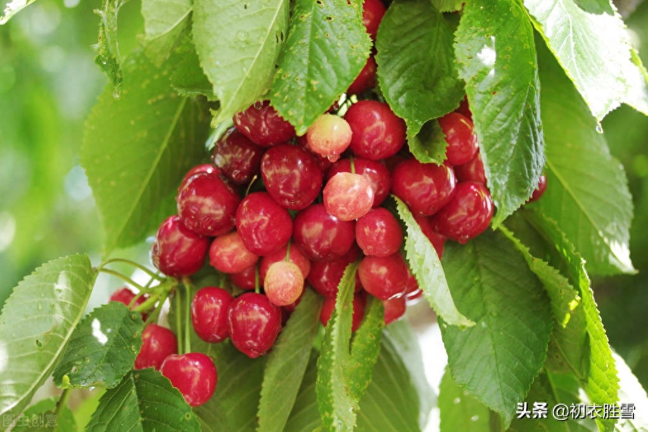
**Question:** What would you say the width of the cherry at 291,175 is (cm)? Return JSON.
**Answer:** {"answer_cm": 2.2}

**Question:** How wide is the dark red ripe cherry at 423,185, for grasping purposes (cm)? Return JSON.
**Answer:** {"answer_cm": 2.1}

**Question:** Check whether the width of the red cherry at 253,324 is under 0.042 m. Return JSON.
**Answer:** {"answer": true}

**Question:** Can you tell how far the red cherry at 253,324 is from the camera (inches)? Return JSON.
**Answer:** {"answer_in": 11.8}

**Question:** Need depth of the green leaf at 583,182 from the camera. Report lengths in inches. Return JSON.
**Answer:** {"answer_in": 14.2}

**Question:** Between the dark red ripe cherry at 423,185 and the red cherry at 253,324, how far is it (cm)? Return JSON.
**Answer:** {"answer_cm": 7.3}

